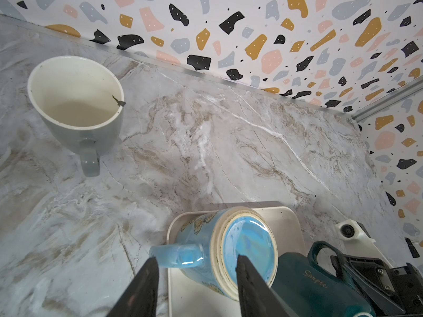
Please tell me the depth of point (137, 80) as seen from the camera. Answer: 329 millimeters
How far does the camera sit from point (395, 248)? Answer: 523 millimeters
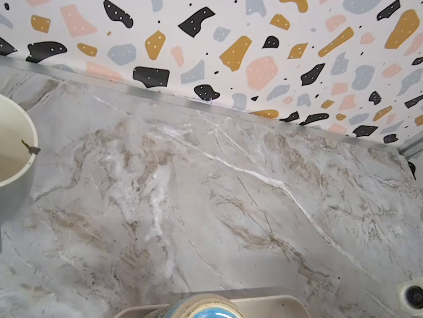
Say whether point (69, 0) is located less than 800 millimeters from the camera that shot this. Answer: Yes
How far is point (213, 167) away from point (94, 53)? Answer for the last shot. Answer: 221 millimeters
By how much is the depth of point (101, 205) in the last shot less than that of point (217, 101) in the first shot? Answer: 75 millimeters
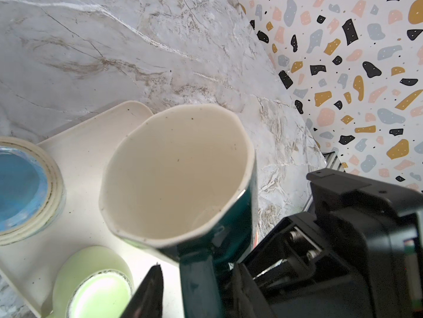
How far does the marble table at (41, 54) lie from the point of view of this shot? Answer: 286 millimeters
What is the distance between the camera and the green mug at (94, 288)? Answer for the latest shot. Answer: 176 millimeters
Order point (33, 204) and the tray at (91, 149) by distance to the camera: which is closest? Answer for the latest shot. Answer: Point (33, 204)
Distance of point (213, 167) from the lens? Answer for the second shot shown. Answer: 453 millimeters
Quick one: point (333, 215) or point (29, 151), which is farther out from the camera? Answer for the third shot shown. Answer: Point (29, 151)
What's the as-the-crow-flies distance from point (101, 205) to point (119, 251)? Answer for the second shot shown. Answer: 54 millimeters
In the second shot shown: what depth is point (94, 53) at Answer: 425 millimeters
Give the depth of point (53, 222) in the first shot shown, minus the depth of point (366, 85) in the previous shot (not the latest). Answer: -421 millimeters
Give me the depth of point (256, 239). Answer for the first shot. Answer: 190 millimeters
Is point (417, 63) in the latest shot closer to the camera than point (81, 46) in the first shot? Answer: No
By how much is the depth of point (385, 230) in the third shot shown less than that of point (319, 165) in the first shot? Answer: 413 millimeters
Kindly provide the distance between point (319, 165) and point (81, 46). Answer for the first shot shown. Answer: 580 millimeters
